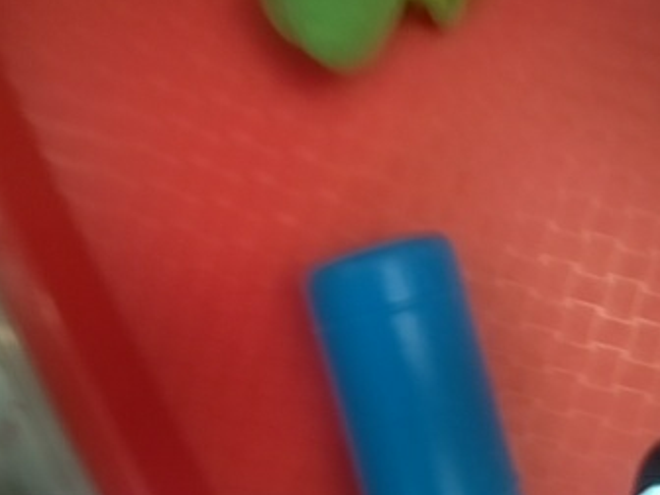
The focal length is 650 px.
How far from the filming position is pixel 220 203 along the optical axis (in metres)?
0.16

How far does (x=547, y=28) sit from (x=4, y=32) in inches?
5.37

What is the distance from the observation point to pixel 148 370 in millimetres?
157

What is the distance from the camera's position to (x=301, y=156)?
6.22 inches

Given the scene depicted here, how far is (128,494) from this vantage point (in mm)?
141

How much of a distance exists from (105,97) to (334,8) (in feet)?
0.21

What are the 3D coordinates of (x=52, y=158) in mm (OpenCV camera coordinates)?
(-69, -22, 164)

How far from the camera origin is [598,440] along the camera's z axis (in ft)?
0.47

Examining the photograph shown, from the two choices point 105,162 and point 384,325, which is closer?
point 384,325

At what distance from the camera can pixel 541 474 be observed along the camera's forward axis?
0.14 meters

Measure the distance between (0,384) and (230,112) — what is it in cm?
8.6

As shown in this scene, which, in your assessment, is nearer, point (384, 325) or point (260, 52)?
point (384, 325)

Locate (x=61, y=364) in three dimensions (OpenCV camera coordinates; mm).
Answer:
(-60, 26, 146)

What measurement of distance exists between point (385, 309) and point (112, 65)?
3.76 inches

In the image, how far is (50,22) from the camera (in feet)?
0.55

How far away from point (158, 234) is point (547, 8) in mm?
109

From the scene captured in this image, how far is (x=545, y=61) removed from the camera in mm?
155

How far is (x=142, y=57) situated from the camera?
0.16 m

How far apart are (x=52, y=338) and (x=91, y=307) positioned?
0.46 inches

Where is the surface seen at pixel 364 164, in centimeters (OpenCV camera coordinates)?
(0.8, -2.0, 15.6)
